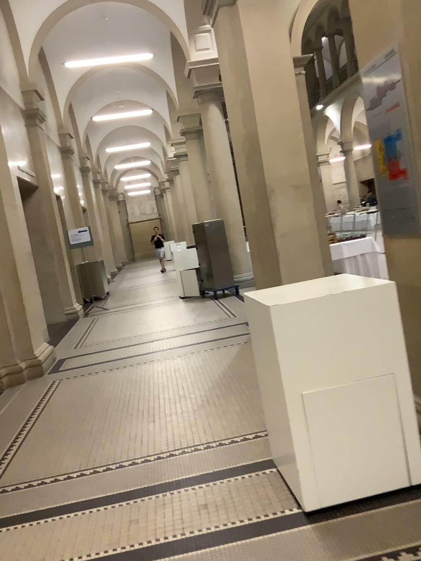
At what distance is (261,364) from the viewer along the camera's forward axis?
8.95ft

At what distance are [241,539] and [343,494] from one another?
0.52m

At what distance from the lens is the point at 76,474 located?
334cm

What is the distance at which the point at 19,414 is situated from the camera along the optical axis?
15.7 feet

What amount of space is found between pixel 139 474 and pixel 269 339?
1.30 metres

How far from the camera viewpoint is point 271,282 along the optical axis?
319 centimetres

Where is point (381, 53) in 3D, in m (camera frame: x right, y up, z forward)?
(0.84, 1.12, 2.60)

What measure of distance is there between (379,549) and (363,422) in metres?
0.53

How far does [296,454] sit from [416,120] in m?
1.63

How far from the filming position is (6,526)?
2.86 m

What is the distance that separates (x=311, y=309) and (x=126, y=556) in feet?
4.52

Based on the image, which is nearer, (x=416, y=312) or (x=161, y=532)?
(x=161, y=532)

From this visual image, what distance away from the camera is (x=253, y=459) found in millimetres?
3119

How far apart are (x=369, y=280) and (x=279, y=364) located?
58cm

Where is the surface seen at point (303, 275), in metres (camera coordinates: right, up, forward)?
(0.56, 0.03, 3.17)

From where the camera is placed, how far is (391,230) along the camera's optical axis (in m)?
2.75

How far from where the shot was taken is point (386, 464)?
2515 mm

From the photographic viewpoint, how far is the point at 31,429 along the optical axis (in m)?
4.33

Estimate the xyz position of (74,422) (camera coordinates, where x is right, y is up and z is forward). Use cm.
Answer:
(-110, -115, 432)
